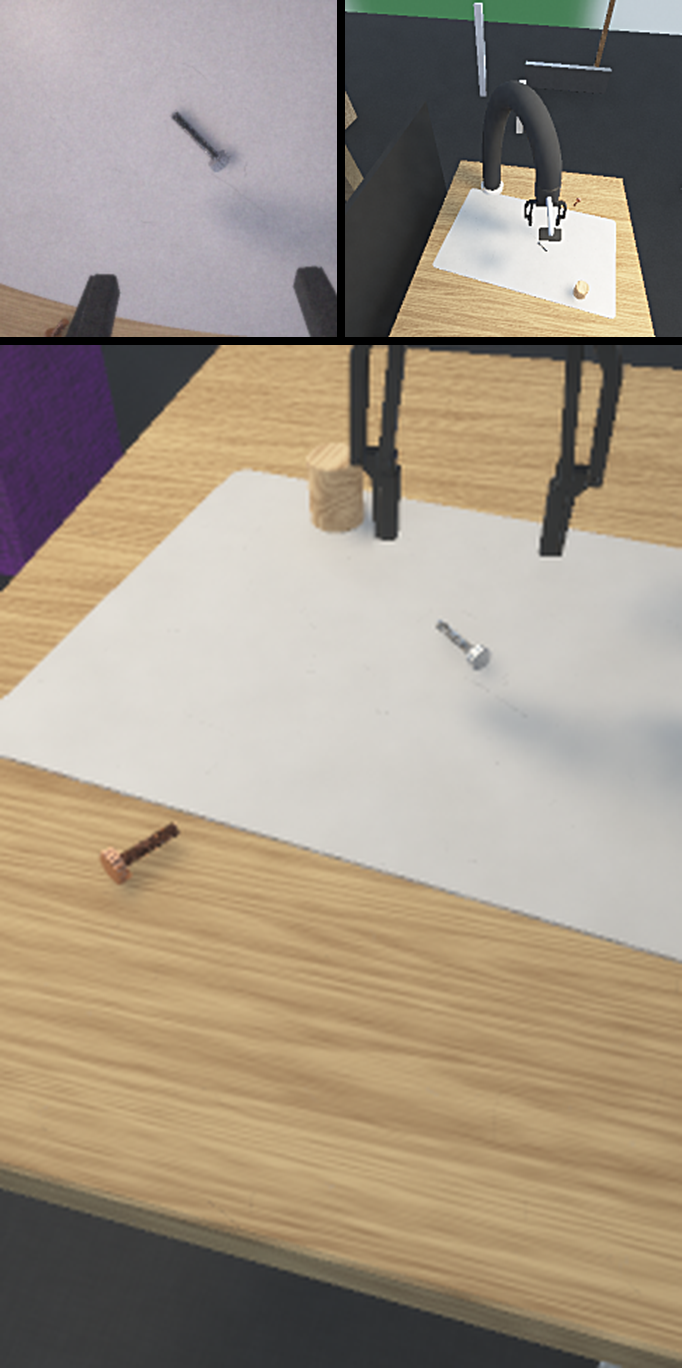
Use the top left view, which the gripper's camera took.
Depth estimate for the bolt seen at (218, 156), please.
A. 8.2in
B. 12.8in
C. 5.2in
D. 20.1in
A. 8.2in
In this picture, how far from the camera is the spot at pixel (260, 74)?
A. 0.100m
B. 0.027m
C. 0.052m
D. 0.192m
D. 0.192m
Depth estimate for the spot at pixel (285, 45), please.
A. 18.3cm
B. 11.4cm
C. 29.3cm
A. 18.3cm
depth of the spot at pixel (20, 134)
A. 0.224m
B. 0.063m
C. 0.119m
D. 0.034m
A. 0.224m
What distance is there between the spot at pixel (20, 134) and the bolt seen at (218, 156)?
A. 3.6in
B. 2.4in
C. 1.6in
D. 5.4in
D. 5.4in
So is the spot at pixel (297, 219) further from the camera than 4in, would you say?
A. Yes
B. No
A. Yes
